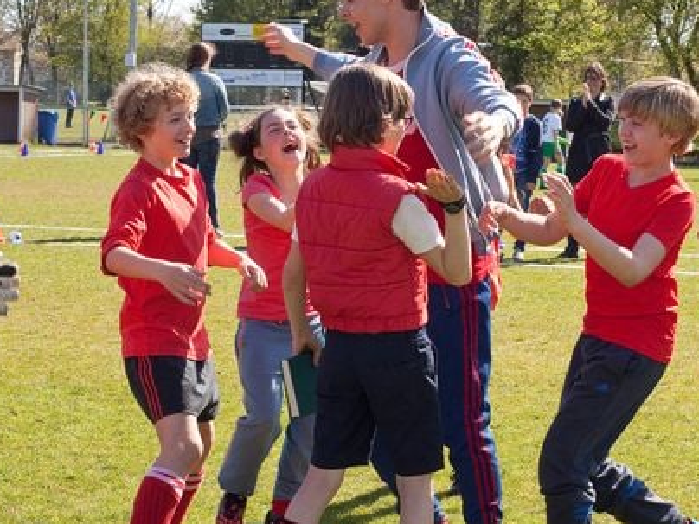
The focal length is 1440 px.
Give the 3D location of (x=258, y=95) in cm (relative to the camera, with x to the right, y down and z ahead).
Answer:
(-354, -647, 5645)

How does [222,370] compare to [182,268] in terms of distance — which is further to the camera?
[222,370]

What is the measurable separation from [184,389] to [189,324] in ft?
0.72

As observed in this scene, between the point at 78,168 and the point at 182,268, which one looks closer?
the point at 182,268

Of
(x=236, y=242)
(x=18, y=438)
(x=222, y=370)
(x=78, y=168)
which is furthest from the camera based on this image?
(x=78, y=168)

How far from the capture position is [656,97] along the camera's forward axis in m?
4.74

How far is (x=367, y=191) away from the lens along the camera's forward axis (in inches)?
170

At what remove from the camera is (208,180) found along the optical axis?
55.4ft

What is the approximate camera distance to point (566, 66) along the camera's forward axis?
65.0m

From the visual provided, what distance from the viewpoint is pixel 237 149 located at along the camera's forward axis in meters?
5.83

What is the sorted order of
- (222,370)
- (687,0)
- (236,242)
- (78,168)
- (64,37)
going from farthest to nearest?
(64,37), (687,0), (78,168), (236,242), (222,370)

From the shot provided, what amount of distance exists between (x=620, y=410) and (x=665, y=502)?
554mm

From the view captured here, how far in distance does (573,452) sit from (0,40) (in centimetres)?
6762

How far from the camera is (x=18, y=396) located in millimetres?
8150

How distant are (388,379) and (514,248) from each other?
12235 mm

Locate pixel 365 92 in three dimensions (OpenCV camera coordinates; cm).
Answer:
(5, -51, 434)

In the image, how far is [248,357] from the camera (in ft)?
19.4

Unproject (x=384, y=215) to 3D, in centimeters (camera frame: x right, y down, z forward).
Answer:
(11, -14, 429)

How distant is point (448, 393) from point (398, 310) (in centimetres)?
62

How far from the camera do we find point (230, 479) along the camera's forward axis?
5.86 metres

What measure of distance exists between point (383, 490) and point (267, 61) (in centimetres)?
5080

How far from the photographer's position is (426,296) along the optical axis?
182 inches

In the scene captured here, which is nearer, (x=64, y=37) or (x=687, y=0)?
(x=687, y=0)
